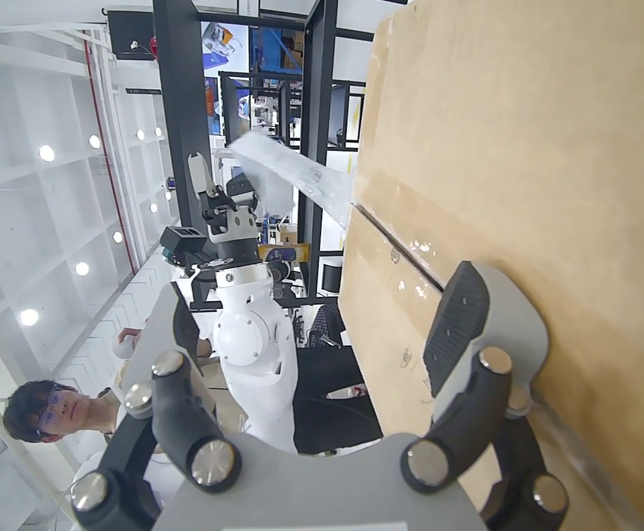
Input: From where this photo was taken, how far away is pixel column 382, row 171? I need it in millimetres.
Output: About 180 mm from the camera.
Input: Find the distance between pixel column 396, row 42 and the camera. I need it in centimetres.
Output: Somewhere near 14.9 cm.
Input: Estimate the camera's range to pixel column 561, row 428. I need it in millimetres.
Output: I'd say 78 mm.
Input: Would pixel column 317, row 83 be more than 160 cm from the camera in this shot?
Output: No.
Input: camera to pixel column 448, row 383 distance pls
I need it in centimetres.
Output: I'd say 7.8 cm.
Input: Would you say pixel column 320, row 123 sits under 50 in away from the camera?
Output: Yes.
